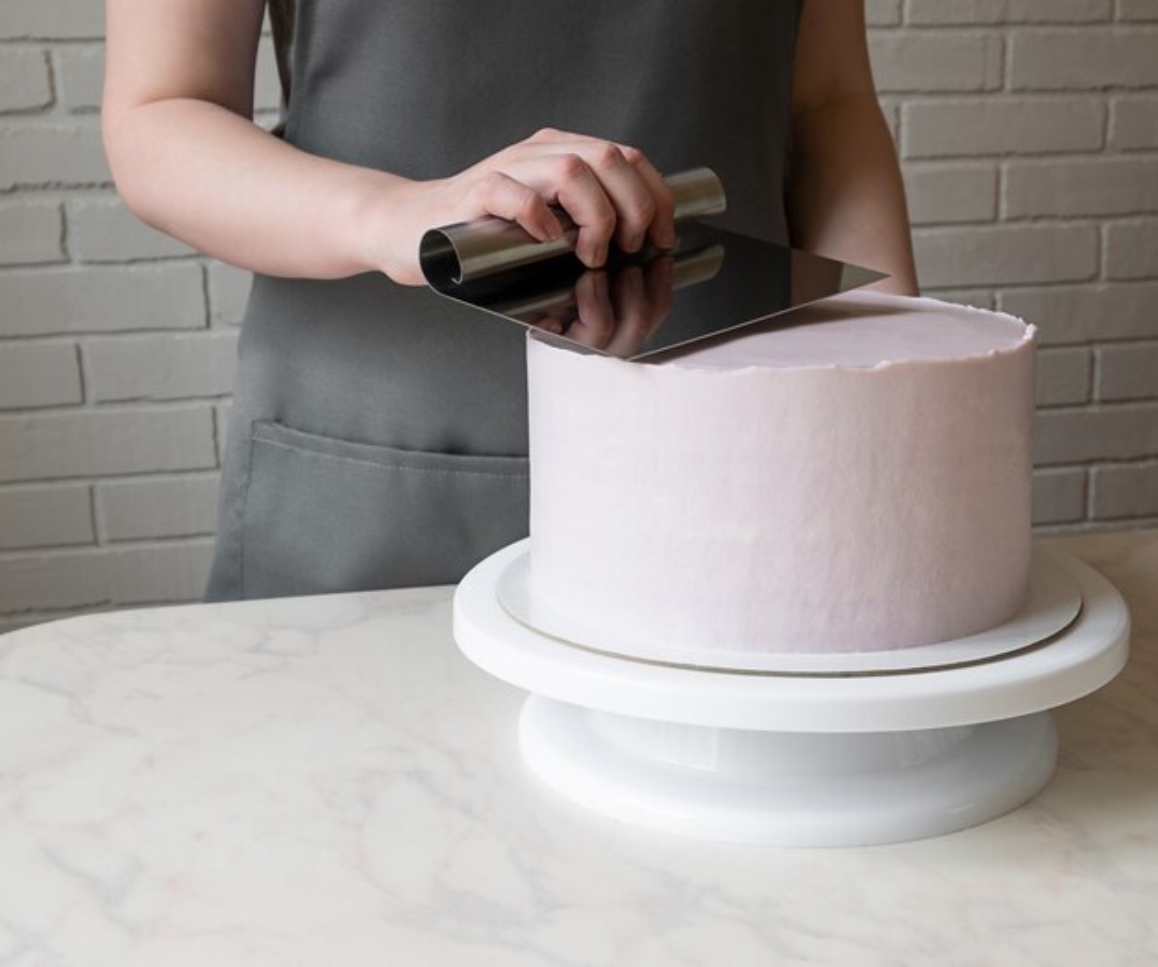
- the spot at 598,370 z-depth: 927mm
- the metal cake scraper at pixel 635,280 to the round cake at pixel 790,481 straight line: 145mm
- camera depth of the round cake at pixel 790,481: 903mm
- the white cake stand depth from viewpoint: 875mm
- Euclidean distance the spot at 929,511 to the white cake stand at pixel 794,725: 105mm
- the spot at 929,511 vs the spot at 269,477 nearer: the spot at 929,511
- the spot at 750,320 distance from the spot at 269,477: 494mm
